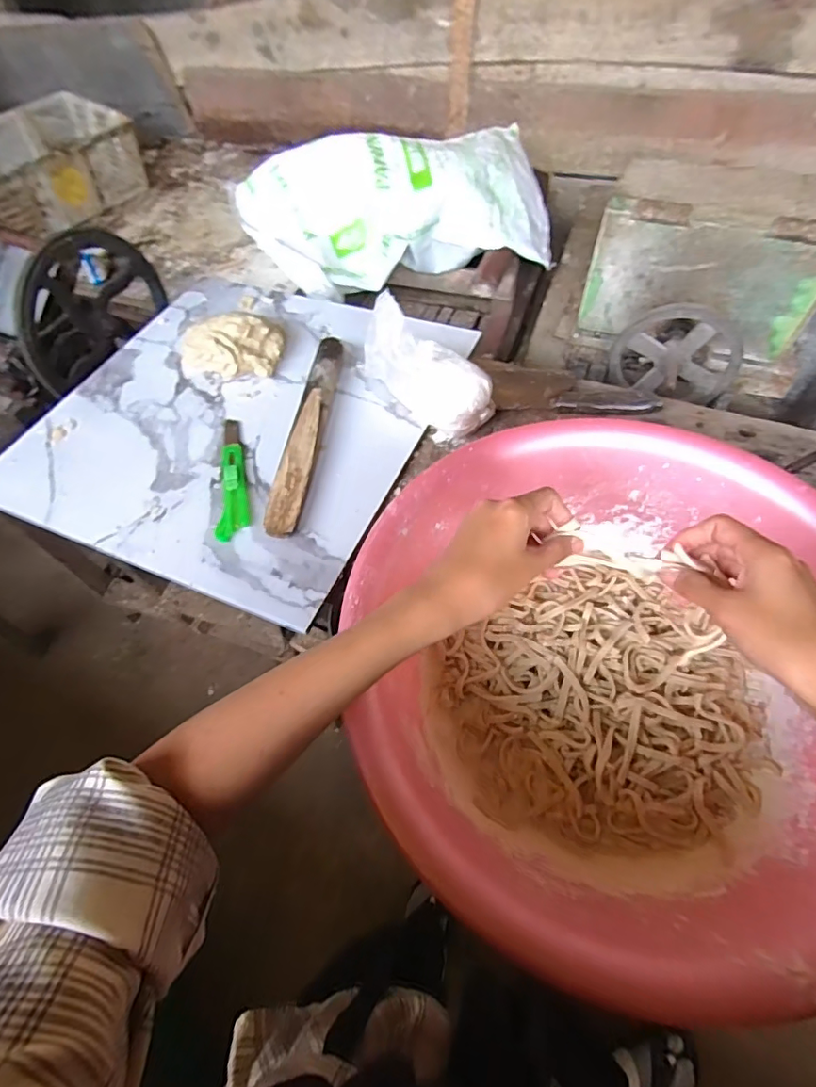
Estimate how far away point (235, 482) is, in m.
0.618
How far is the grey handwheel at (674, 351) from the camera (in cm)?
87.1
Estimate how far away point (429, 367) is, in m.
0.593
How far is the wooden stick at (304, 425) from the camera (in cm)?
63.4
